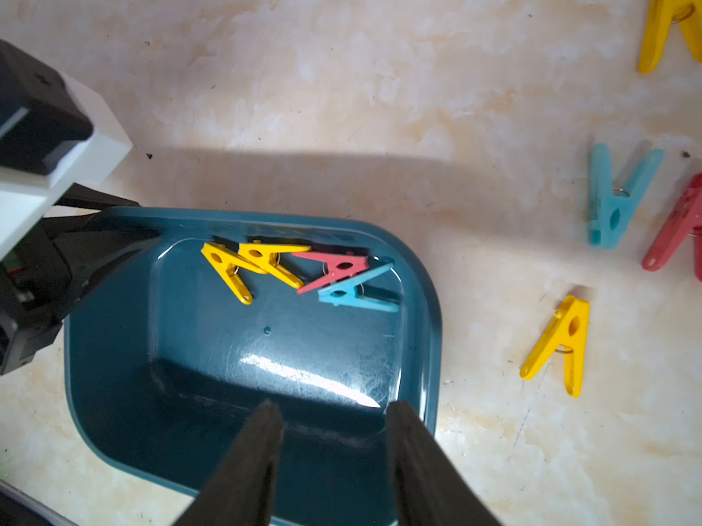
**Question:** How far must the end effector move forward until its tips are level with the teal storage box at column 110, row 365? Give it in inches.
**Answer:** 4.3 in.

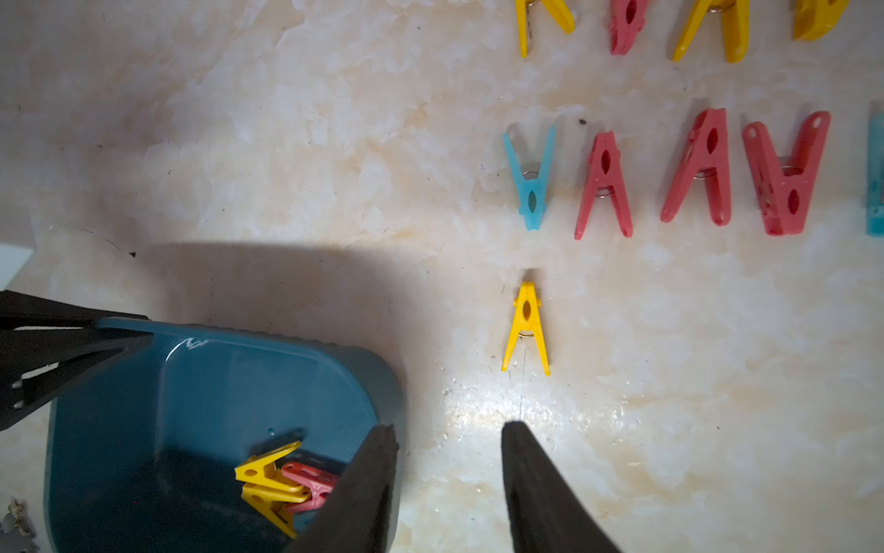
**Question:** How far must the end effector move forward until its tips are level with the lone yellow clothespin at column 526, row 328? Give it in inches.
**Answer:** 3.7 in.

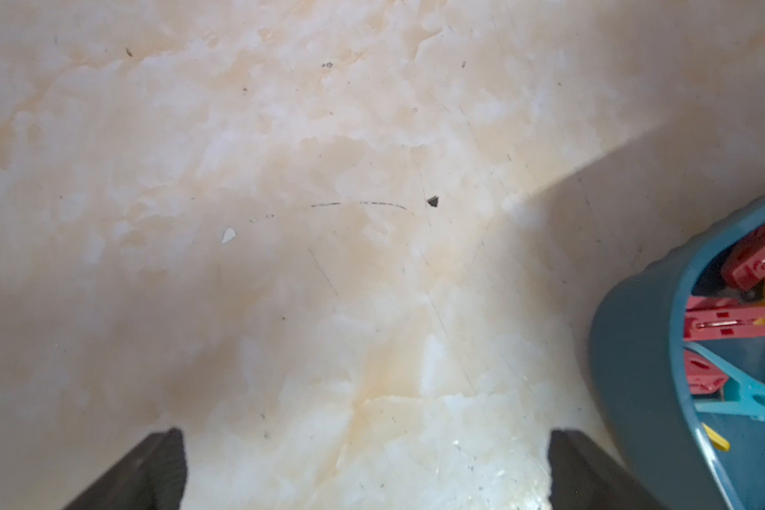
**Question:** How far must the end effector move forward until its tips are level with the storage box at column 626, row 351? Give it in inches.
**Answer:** 2.5 in.

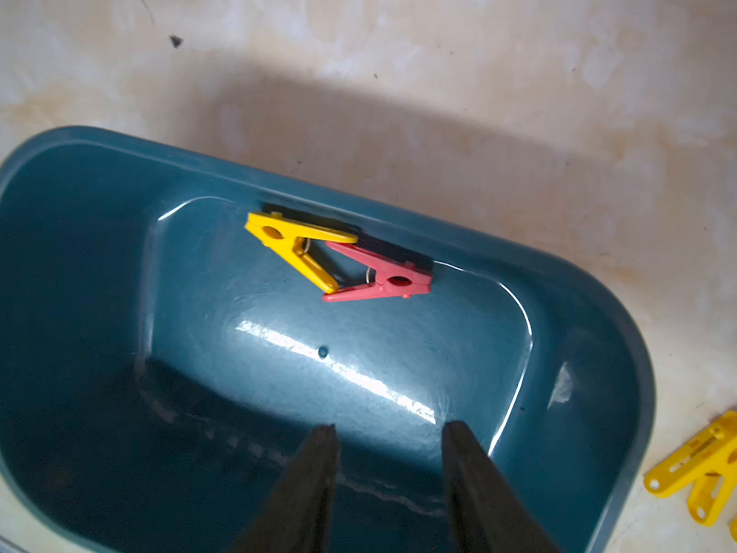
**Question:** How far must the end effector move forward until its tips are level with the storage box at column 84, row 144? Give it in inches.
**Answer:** 2.0 in.

